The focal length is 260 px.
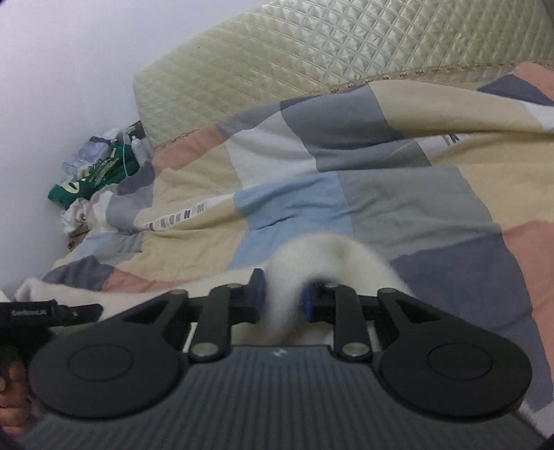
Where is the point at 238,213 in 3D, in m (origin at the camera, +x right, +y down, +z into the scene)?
(-0.076, -0.002, 0.442)

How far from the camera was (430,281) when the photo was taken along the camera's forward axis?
19.3 centimetres

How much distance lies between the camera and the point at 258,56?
767 millimetres

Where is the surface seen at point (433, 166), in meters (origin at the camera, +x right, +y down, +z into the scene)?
(0.210, -0.066, 0.308)

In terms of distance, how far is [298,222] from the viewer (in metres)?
0.365

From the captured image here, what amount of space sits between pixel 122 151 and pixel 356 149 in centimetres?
112.6

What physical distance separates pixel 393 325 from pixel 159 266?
0.413 metres

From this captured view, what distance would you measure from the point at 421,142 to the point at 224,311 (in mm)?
390

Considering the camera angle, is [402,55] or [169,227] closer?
[169,227]

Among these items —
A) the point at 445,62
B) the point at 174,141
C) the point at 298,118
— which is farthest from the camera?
the point at 174,141

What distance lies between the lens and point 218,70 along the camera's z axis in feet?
2.676

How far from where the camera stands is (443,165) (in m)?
0.303

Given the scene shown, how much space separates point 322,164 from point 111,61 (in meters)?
1.299

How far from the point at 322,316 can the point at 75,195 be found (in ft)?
3.951

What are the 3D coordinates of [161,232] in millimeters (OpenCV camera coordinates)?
(-246, 38, 481)

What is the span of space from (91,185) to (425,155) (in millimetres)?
1203

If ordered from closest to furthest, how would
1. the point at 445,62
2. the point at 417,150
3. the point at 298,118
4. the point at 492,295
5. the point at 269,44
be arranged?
the point at 492,295 → the point at 417,150 → the point at 298,118 → the point at 445,62 → the point at 269,44

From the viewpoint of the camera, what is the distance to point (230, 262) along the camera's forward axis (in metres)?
0.345

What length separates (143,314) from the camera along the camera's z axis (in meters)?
0.073

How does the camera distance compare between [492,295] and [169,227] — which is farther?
[169,227]

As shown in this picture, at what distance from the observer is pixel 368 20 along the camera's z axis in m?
0.620

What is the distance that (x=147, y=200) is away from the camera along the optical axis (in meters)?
0.605

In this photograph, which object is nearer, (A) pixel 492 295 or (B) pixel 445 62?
(A) pixel 492 295
